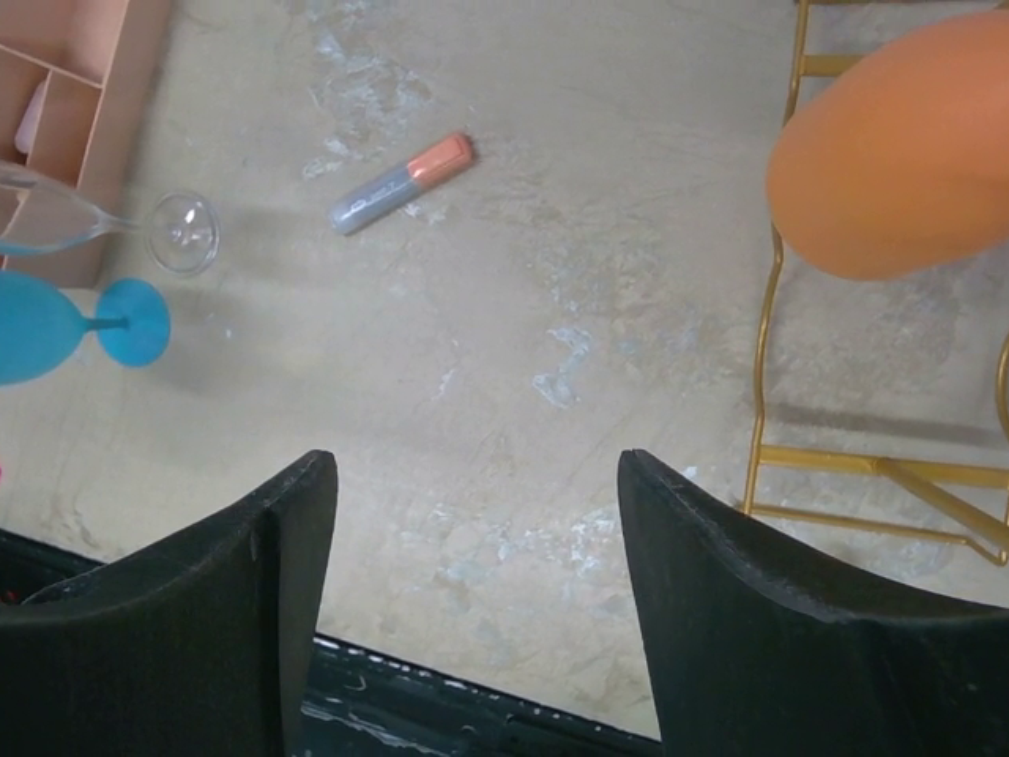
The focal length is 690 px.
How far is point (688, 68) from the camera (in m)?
0.455
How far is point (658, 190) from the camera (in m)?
0.469
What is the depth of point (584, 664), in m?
0.522
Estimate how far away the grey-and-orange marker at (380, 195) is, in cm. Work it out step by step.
True size ≈ 12.0 cm
Edges: (331, 224), (470, 145)
Size in pixels = √((470 − 331)² + (224 − 145)²) = 160 px
Depth = focal length × true size ÷ size in pixels = 690 × 12.0 ÷ 160 = 51.8 cm
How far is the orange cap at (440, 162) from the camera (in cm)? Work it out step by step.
True size ≈ 4.7 cm
Edges: (414, 179), (470, 144)
Size in pixels = √((470 − 414)² + (179 − 144)²) = 66 px
Depth = focal length × true size ÷ size in pixels = 690 × 4.7 ÷ 66 = 49.1 cm
